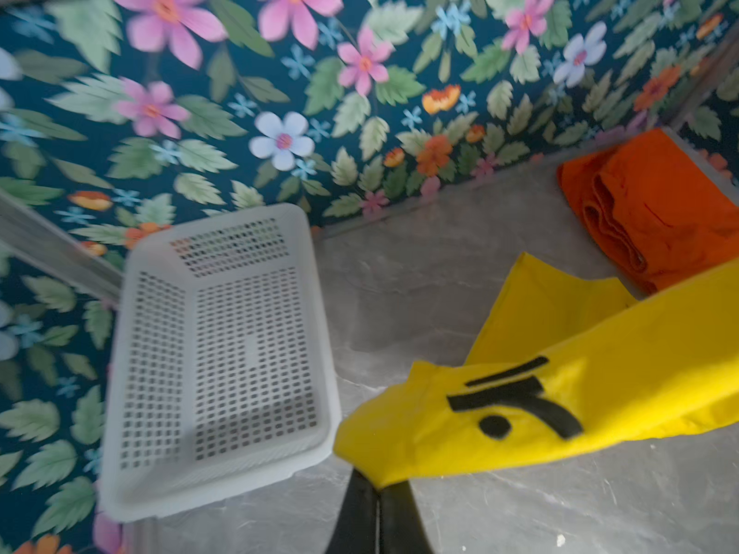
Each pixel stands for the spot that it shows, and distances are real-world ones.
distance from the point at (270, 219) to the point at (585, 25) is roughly 559 mm
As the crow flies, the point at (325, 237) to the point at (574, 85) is 521 mm.
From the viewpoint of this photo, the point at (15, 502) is 342 mm away.
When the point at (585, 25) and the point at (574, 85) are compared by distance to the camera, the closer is the point at (585, 25).
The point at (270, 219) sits 500 mm from the camera.
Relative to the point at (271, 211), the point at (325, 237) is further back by 101 mm.
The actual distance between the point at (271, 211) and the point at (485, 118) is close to 398 mm.
